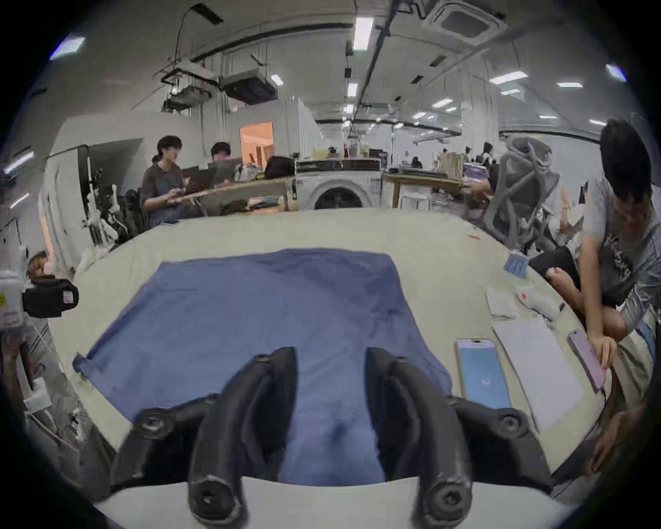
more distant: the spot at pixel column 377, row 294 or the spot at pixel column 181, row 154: the spot at pixel column 181, row 154
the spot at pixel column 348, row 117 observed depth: 6.26 meters
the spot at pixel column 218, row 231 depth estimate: 0.79 meters
